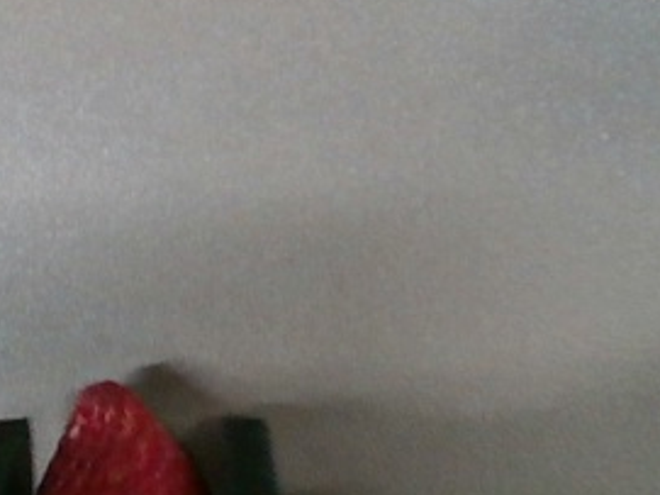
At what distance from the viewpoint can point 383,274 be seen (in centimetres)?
16.2

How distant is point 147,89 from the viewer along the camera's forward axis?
162mm

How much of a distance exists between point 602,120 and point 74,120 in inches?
3.50

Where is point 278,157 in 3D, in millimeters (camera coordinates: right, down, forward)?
(-9, -16, 162)

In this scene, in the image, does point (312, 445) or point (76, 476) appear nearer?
point (76, 476)

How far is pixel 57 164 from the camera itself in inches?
6.51

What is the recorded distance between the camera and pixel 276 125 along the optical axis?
0.16m

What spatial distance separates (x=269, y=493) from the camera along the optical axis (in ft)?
0.45

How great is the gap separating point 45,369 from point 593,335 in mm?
94

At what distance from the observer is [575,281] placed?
0.16 meters

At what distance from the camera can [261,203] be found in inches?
6.41

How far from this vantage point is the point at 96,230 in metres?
0.17

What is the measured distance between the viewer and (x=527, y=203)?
159mm

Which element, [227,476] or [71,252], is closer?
[227,476]

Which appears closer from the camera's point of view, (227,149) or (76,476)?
(76,476)

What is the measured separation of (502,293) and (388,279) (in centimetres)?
1.8

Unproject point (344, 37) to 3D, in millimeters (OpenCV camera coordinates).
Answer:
(2, -35, 158)

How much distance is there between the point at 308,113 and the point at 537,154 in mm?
38

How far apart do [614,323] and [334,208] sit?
0.156 feet

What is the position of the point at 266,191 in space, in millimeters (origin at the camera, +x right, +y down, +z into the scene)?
(-11, -10, 162)

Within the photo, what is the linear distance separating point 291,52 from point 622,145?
5.5 cm
